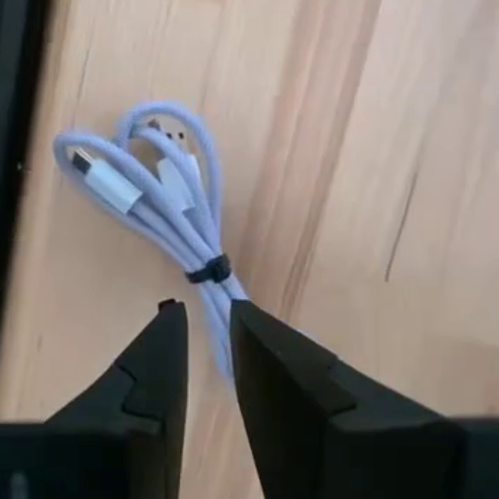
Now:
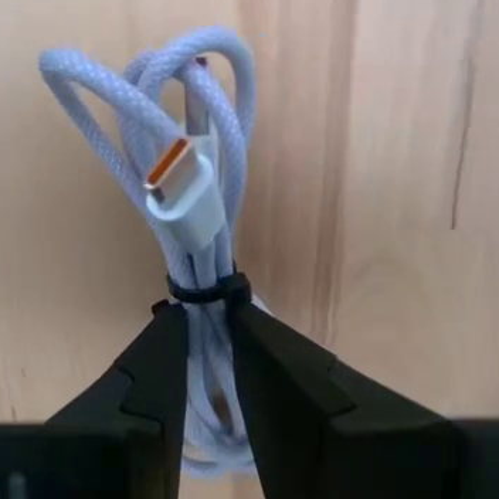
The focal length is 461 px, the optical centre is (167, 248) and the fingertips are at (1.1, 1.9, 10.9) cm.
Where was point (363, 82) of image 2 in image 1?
[343, 169]
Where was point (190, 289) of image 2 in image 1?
[190, 271]
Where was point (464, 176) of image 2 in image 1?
[399, 248]
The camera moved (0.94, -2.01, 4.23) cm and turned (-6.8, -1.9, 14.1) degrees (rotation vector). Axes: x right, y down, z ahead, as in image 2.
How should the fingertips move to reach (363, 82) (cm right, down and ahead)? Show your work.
Match in image 1: (343, 169)
Lens distortion: small
With the camera's turn undone = (343, 169) rotated by (6.8, 1.9, -14.1) degrees = (334, 65)
Parallax in x = 334 − 363 = -29 px
Pixels from centre = 334 − 167 = 167 px
Depth = (focal length × move right − pixels from centre × move ahead) ÷ parallax = (461 × 0.94 − 167 × 4.23) ÷ (-29) = (433.34 − 706.41) ÷ (-29) = -273.07 ÷ (-29) = 9.4 cm
Right of the camera = (x − centre x) × depth ÷ focal length = (363 − 167) × 9.4 ÷ 461 = 4.0 cm
Down from the camera = (y − centre y) × depth ÷ focal length = (82 − 248) × 9.4 ÷ 461 = -3.4 cm
Offset = (right, down, depth) − fingertips = (4.0, -3.4, 9.4) − (1.1, 1.9, 10.9) = (2.9, -5.3, -1.5) cm
Between the fingers? no
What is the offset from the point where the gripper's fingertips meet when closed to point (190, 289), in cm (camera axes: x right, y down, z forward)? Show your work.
Match in image 1: (190, 271)
Lens distortion: small
With the camera's turn undone = (190, 271) rotated by (6.8, 1.9, -14.1) degrees = (203, 209)
Parallax in y = 209 − 289 = -80 px
Pixels from centre = 209 − 248 = -39 px
Depth = (focal length × move down − pixels from centre × move ahead) ÷ parallax = (461 × (-2.01) − (-39) × 4.23) ÷ (-80) = (-926.61 − (-164.97)) ÷ (-80) = -761.64 ÷ (-80) = 9.5 cm
Right of the camera = (x − centre x) × depth ÷ focal length = (190 − 167) × 9.5 ÷ 461 = 0.5 cm
Down from the camera = (y − centre y) × depth ÷ focal length = (289 − 248) × 9.5 ÷ 461 = 0.8 cm
Offset = (right, down, depth) − fingertips = (0.5, 0.8, 9.5) − (1.1, 1.9, 10.9) = (-0.6, -1.1, -1.4) cm
Between the fingers? maybe
